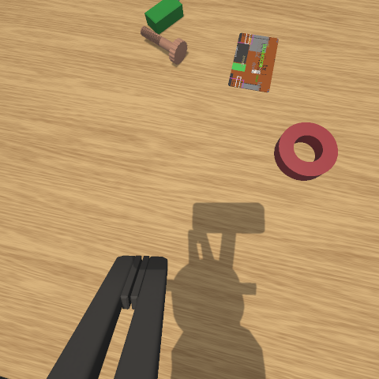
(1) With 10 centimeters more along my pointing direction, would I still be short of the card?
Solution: Yes.
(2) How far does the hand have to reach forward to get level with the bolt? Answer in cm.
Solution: Roughly 26.2 centimeters.
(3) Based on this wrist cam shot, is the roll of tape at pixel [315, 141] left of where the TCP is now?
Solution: No.
